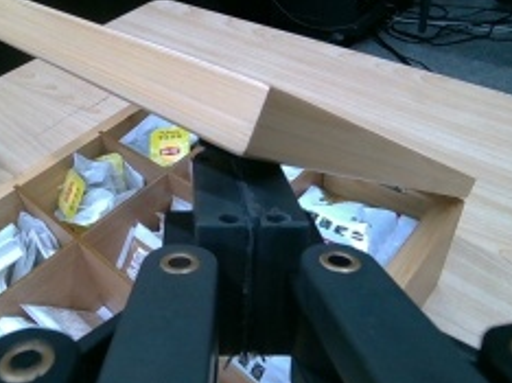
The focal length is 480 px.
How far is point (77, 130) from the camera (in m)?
0.479
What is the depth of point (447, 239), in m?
0.257
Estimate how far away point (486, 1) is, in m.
2.067
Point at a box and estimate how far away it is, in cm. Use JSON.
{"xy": [77, 281], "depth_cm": 27.1}
